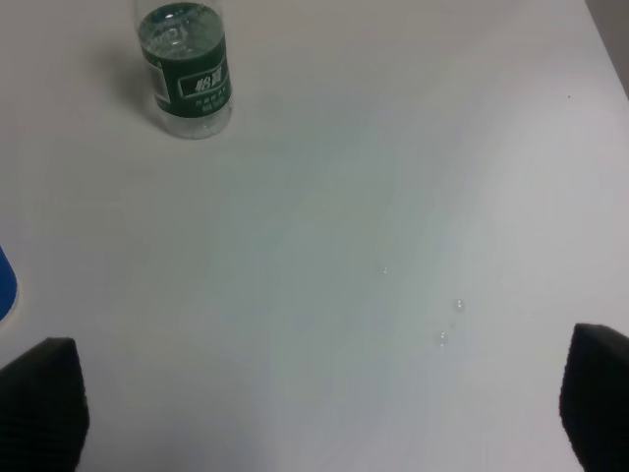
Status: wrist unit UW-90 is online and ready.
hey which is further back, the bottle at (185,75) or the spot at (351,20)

The spot at (351,20).

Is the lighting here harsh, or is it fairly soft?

The lighting is fairly soft, with a pale sheen across the middle of the tabletop.

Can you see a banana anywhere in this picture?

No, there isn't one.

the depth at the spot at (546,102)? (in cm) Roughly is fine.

Approximately 48 centimeters.

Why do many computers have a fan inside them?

A fan moves air over the hot parts to keep the computer from overheating.

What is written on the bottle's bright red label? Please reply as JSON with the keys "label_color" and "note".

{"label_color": "green", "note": "The label is green rather than red, with white Chinese-style characters on it."}

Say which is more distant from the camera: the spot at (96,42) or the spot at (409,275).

The spot at (96,42).

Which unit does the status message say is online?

The status message says wrist unit UW-90 is online.

